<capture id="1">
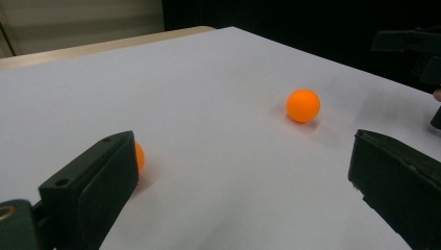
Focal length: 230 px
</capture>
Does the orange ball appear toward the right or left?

Right

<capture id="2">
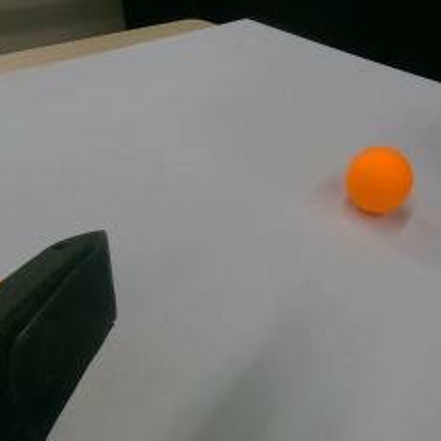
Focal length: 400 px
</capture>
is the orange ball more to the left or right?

Right

